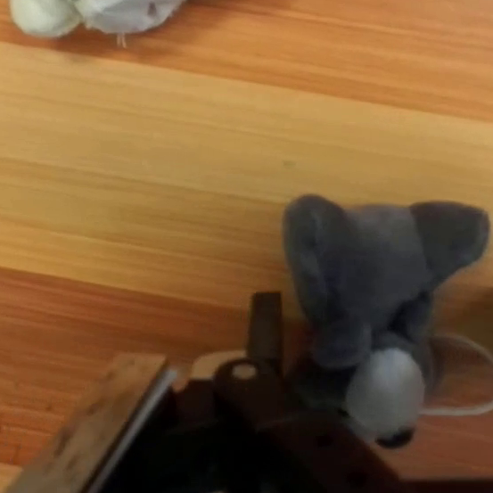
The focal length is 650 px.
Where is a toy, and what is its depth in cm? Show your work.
Location: (375, 254)
Opposite edges: (376, 438), (387, 205)
Apparent size = √((387 - 376)² + (438 - 205)²) = 233 px
Real size ≈ 5.7 cm
Distance = focal length × real size / apparent size = 650 × 5.7 / 233 = 15.9 cm
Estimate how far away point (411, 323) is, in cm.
16.3
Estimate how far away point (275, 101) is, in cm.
17.2
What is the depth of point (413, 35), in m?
0.17
